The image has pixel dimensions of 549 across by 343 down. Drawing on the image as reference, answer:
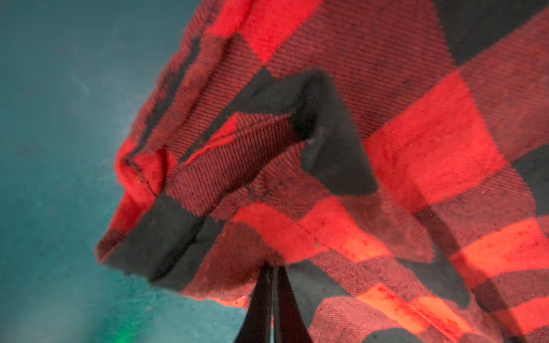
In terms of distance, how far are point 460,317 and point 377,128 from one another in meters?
0.11

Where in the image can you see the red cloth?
(326, 183)

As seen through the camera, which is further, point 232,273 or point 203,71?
point 232,273

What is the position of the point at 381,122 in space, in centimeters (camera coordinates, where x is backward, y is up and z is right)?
(-6.6, 1.5, 3.8)

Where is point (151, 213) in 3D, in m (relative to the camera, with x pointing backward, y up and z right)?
(-0.073, -0.016, -0.046)

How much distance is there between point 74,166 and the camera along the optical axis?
0.07 m

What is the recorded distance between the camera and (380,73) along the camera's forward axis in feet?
0.20

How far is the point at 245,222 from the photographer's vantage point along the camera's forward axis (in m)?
0.08

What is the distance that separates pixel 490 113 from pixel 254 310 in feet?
0.33

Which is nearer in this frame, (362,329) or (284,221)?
(284,221)

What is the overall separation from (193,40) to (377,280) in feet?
0.39

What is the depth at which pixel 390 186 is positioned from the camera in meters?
0.08

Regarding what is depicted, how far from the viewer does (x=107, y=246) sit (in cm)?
7.9

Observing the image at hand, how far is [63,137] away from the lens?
0.06 meters

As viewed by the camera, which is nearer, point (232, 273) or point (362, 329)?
point (232, 273)

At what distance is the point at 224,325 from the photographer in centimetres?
11.7

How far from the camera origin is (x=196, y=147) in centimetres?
6.7

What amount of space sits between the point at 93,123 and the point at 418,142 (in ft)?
0.36
